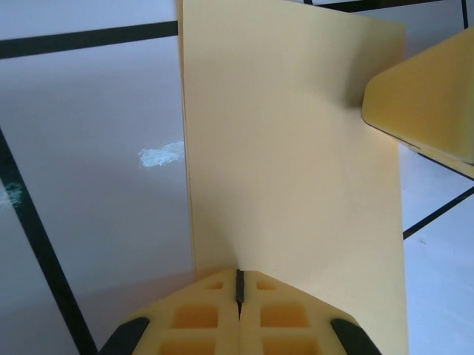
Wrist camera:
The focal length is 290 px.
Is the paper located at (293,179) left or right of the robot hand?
right
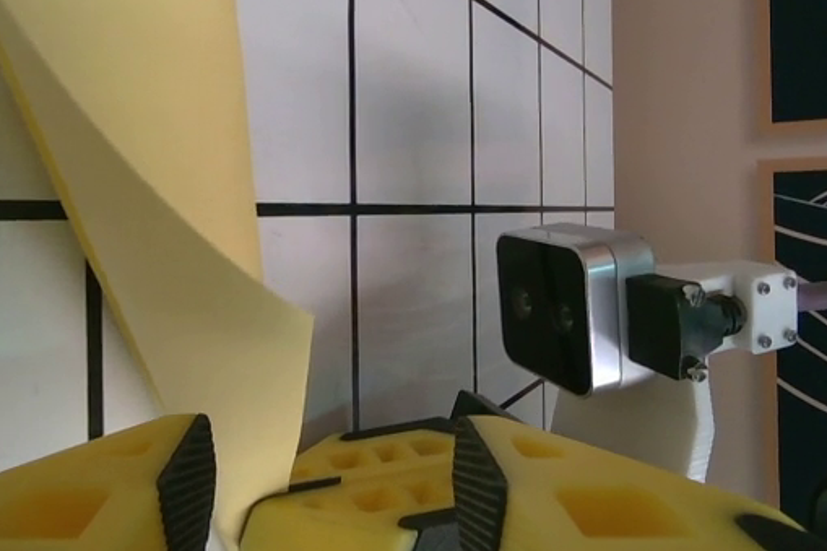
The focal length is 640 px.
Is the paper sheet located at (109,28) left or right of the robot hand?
left
